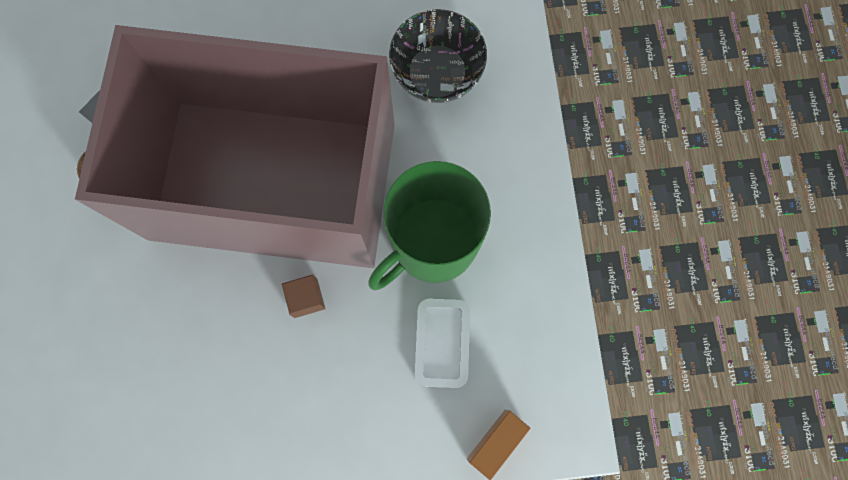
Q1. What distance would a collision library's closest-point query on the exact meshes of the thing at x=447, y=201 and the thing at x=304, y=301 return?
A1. 6 cm

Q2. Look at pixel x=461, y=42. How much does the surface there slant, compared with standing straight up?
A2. 34 deg

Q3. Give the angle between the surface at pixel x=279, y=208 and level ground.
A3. 0 deg

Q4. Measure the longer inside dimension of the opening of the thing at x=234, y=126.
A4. 24 cm

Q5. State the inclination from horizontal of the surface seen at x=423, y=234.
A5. 0 deg

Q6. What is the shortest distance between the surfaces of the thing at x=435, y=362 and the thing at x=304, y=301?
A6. 10 cm

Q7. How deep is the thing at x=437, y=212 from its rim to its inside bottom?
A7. 12 cm

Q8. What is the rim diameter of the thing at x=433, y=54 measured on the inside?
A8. 10 cm

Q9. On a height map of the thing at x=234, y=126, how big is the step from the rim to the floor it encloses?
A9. 16 cm

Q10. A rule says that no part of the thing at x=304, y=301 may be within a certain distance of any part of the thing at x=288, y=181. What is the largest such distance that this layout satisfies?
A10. 2 cm

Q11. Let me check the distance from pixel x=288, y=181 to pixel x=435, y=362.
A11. 26 cm

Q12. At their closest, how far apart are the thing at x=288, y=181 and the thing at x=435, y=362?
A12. 6 cm

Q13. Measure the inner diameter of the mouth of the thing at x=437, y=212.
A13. 10 cm

